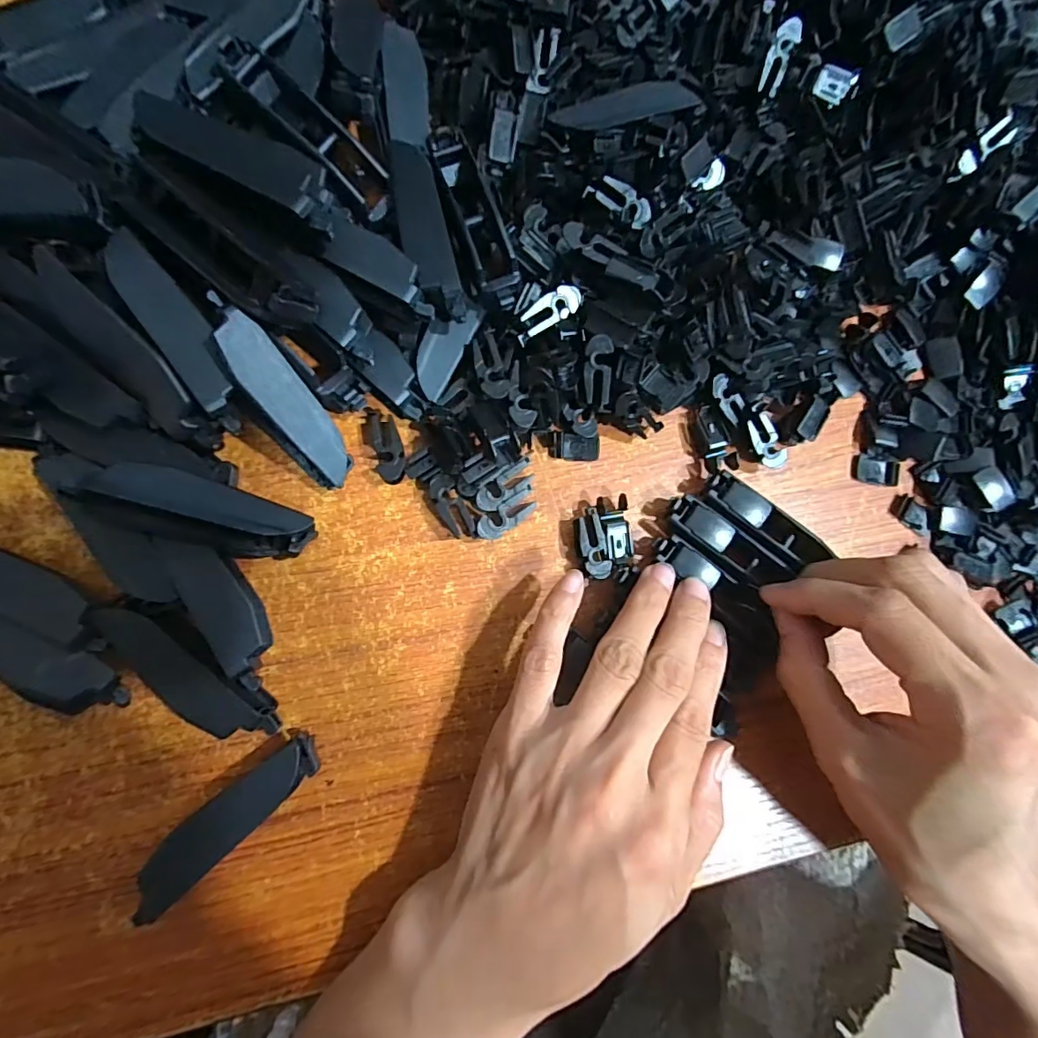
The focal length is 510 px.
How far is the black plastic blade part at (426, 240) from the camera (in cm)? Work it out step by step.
Edge pixels: (403, 143), (447, 318)
Physical size ≈ 6.8 cm
Size in pixels = √((447 - 403)² + (318 - 143)²) = 180 px
Depth = focal length · physical size / size in pixels = 510 · 6.8 / 180 = 19.3 cm
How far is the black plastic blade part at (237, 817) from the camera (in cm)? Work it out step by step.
Edge pixels: (132, 918), (315, 746)
Physical size ≈ 8.9 cm
Size in pixels = √((315 - 132)² + (918 - 746)²) = 251 px
Depth = focal length · physical size / size in pixels = 510 · 8.9 / 251 = 18.1 cm
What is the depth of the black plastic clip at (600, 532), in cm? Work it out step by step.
Edge pixels: (604, 497), (604, 580)
Physical size ≈ 3.5 cm
Size in pixels = 580 - 497 = 83 px
Depth = focal length · physical size / size in pixels = 510 · 3.5 / 83 = 21.5 cm
